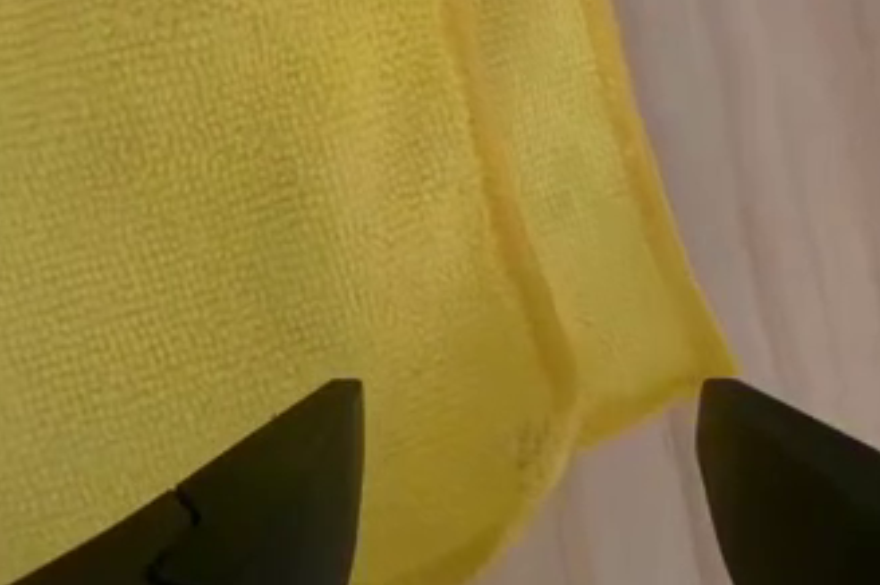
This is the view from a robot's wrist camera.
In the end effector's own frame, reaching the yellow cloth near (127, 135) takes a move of 6.3 cm to the left, 2.6 cm up and 3.8 cm forward.
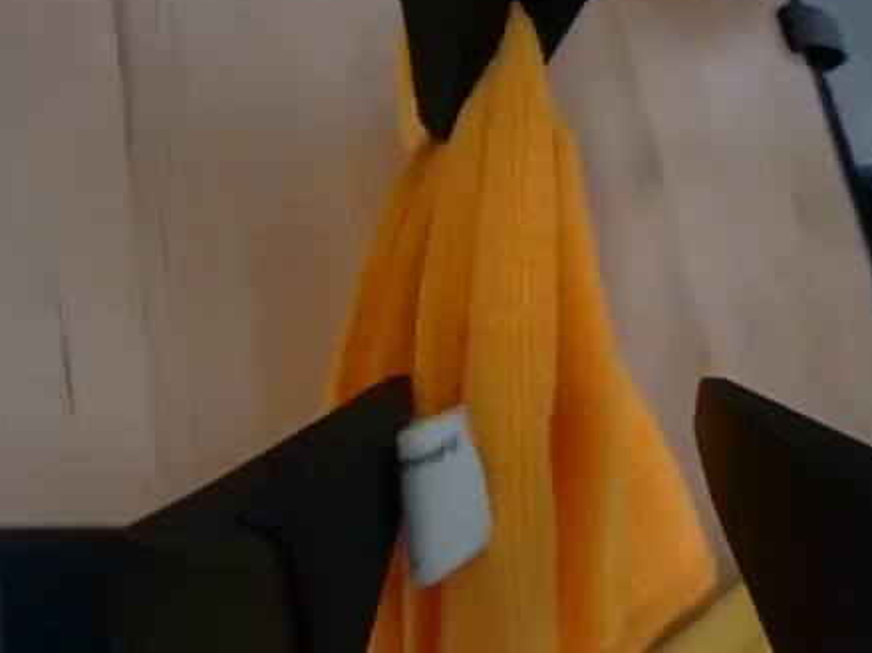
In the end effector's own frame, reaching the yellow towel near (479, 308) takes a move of 1.5 cm to the left, 2.0 cm up and 0.2 cm back.
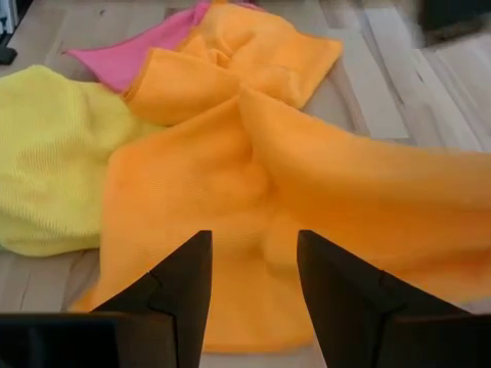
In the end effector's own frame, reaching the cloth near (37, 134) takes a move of 16.4 cm to the left, 0.2 cm up and 16.4 cm forward.
